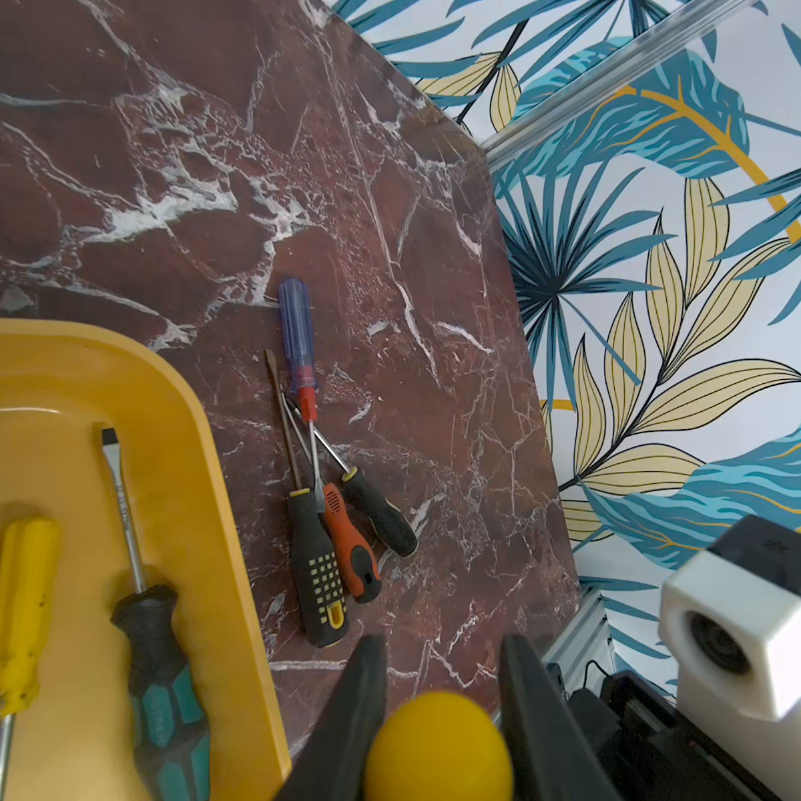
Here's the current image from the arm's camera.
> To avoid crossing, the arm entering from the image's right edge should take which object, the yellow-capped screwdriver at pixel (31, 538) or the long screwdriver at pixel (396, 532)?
the long screwdriver
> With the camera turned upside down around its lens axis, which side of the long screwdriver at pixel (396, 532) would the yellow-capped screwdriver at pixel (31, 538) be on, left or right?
right
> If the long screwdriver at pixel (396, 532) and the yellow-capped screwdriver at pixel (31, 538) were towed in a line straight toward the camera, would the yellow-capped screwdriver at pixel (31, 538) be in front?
yes
